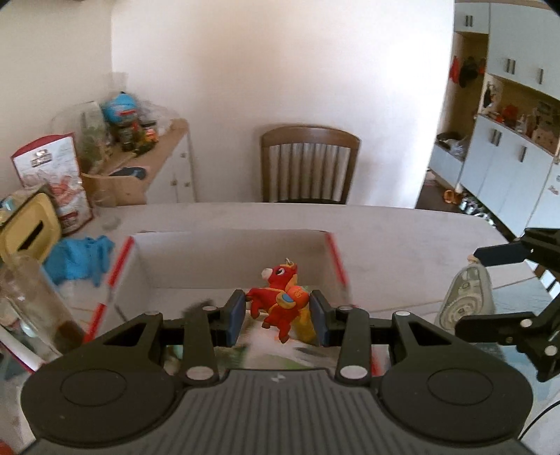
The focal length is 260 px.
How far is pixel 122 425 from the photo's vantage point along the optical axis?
36 millimetres

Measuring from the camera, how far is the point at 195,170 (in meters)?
1.183

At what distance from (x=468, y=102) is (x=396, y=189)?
2.125 m

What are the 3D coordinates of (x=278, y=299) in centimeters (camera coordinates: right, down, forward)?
(0.0, 3.7, 14.7)

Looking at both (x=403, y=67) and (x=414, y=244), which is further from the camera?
(x=403, y=67)

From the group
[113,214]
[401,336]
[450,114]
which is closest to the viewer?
[401,336]

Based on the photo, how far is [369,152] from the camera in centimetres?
122.7

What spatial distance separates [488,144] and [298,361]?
2.652 metres

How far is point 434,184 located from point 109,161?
119.61 inches

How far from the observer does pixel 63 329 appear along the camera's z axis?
21.7 cm

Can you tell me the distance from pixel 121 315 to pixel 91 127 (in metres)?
0.728

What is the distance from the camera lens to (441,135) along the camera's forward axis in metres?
2.514

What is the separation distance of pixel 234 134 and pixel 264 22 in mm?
530

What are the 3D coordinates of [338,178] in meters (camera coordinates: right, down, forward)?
(0.295, -0.264, 1.215)

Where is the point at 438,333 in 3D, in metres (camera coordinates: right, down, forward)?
(0.054, 0.033, 0.071)

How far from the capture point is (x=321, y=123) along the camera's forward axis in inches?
43.94

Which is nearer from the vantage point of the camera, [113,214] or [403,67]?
[113,214]

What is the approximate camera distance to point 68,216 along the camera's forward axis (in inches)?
17.68

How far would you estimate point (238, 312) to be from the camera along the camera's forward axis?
120mm

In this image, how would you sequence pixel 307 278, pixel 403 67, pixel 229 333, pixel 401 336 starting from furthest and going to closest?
pixel 403 67, pixel 307 278, pixel 229 333, pixel 401 336

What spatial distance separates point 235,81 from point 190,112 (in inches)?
9.42

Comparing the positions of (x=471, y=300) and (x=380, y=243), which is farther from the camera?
(x=380, y=243)

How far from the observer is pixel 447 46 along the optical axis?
2.805ft
